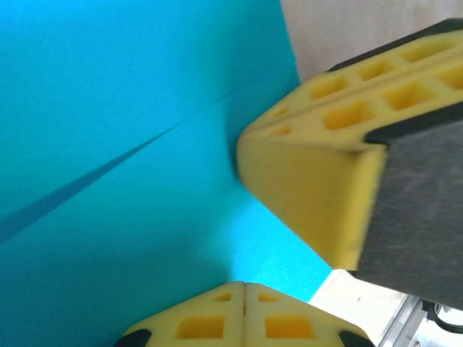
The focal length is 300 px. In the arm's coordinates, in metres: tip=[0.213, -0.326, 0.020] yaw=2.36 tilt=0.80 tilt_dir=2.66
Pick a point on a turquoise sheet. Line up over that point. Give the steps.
Turquoise sheet: pixel (100, 75)
Going straight down, the gripper lands at: (237, 294)
Gap right in the image ≈ -0.035 m
Gap up in the image ≈ 0.062 m
Image right, in the arm's axes = (cos(yaw), sin(yaw)) = (cos(2.36), sin(2.36)) = (-0.710, 0.704)
Image up, in the arm's axes = (-sin(yaw), cos(yaw)) = (-0.704, -0.710)
Move = gap right * image right + gap up * image up = -0.035 * (-0.710, 0.704) + 0.062 * (-0.704, -0.710) = (-0.019, -0.069) m
Goal = tip + move = (0.213, -0.326) + (-0.019, -0.069) = (0.194, -0.395) m
Distance to move = sqrt((-0.019)^2 + (-0.069)^2) = 0.072 m
Lined up already (within 0.02 m)? 0.072 >= 0.02, so no
